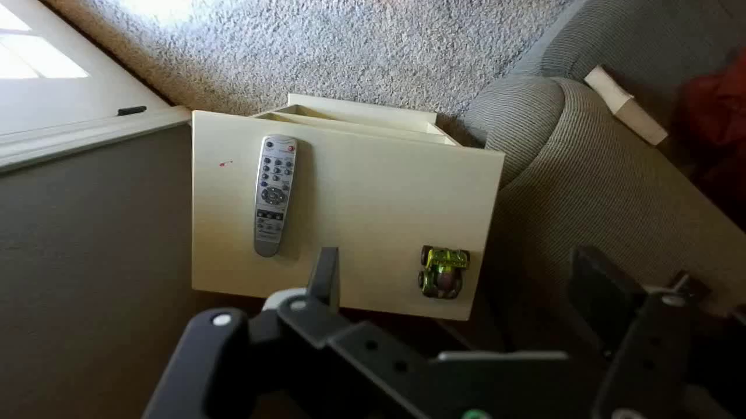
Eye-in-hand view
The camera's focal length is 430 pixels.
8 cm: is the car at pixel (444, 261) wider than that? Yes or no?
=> No
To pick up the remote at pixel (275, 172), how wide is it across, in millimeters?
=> 43 mm
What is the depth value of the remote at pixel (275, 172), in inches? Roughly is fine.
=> 22 in
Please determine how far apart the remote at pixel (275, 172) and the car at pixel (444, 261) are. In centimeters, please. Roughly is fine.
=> 26 cm
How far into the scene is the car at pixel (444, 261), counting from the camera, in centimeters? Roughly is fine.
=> 61 cm
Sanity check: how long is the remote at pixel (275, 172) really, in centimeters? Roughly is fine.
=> 17 cm
